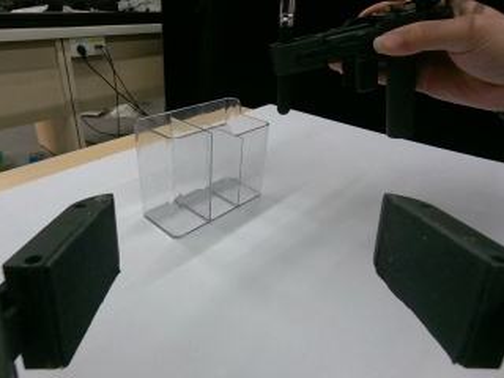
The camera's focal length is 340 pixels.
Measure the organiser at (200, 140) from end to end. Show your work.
Physical size ≈ 13.2 cm
Edges: (141, 181), (265, 152)
Apparent size = √((265 − 141)² + (181 − 152)²) = 127 px
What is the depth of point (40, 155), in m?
2.014
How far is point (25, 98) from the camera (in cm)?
152.6
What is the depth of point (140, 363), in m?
0.216
